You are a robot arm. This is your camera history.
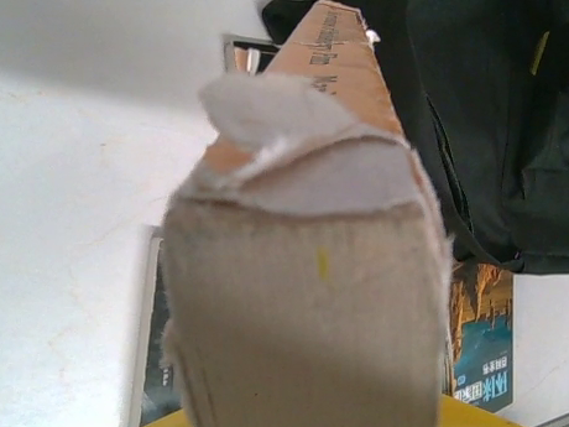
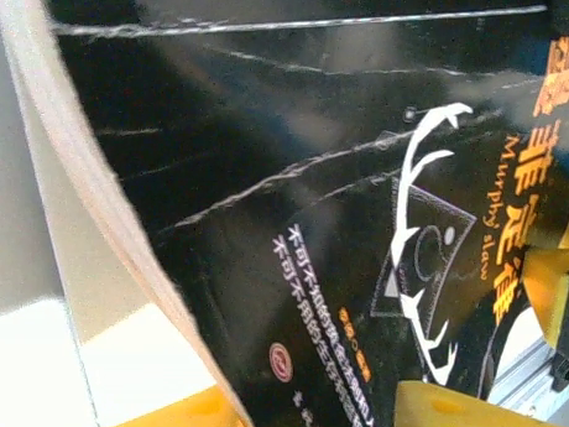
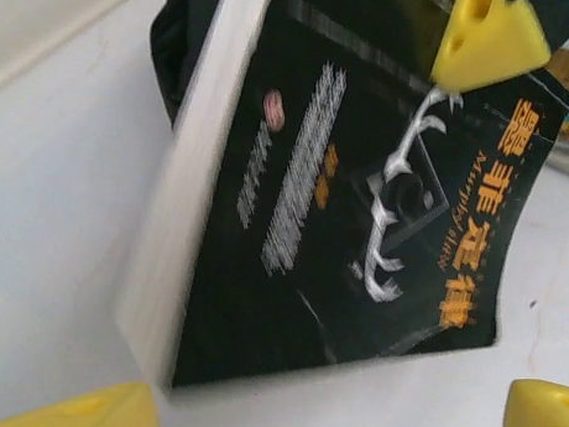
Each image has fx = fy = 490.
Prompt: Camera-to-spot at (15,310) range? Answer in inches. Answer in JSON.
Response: {"answer_in": 16.7}

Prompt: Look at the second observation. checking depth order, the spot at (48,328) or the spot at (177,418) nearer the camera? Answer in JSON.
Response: {"answer": "spot at (177,418)"}

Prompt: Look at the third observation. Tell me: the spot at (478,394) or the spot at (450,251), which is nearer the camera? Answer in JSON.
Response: {"answer": "spot at (450,251)"}

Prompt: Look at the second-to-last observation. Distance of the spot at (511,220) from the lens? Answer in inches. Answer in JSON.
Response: {"answer_in": 7.1}

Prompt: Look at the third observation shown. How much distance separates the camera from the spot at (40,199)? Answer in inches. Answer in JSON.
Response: {"answer_in": 19.3}

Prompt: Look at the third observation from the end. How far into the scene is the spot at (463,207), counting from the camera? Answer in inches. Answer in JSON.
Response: {"answer_in": 13.5}

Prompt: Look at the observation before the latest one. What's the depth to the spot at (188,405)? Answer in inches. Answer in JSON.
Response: {"answer_in": 3.2}

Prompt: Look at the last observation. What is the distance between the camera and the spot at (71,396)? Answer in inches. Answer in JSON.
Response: {"answer_in": 14.7}

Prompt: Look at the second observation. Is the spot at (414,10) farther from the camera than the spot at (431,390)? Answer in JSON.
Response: {"answer": true}

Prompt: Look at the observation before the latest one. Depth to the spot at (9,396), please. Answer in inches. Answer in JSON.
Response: {"answer_in": 4.3}

